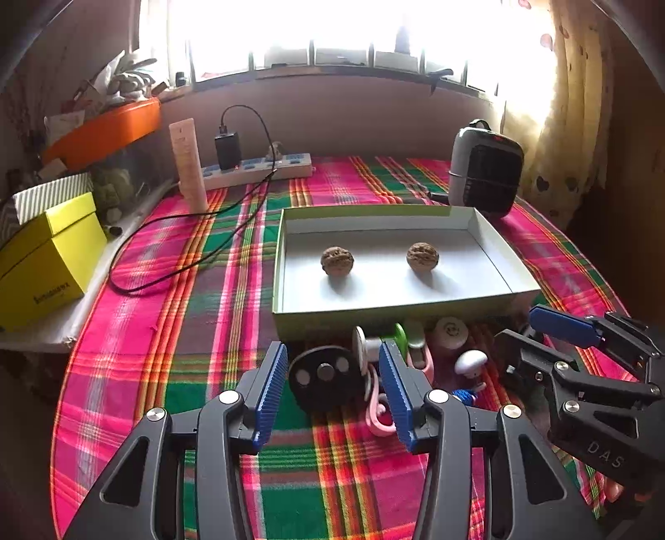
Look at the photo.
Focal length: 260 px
- Euclidean the box at 479,278–the walnut at 336,259: 15.4 cm.
- the walnut at 336,259 width across: 2.9 cm.
- the box at 479,278 camera depth: 24.1 cm.
- range to the walnut at 336,259: 22.5 cm.
